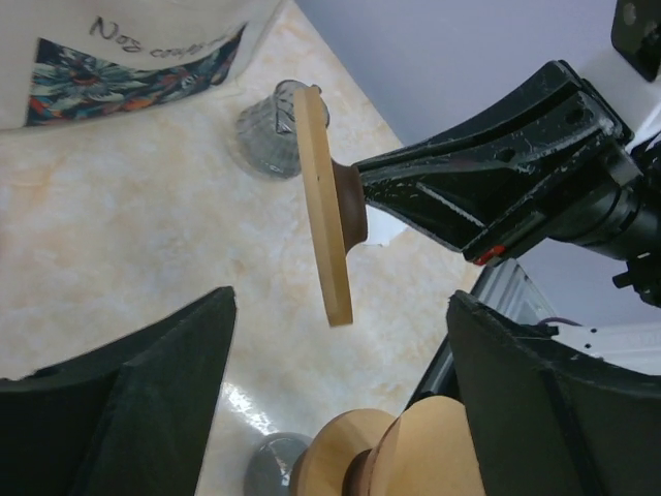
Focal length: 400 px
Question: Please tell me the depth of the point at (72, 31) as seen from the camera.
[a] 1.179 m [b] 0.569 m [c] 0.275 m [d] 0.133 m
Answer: c

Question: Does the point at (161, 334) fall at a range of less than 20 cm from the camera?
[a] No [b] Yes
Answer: b

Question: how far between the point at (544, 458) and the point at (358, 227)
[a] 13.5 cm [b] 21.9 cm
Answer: a

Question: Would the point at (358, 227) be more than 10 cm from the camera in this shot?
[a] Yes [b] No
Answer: a

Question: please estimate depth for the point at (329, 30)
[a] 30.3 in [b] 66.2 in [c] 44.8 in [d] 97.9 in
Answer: a

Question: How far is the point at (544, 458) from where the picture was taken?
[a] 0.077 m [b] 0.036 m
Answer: a

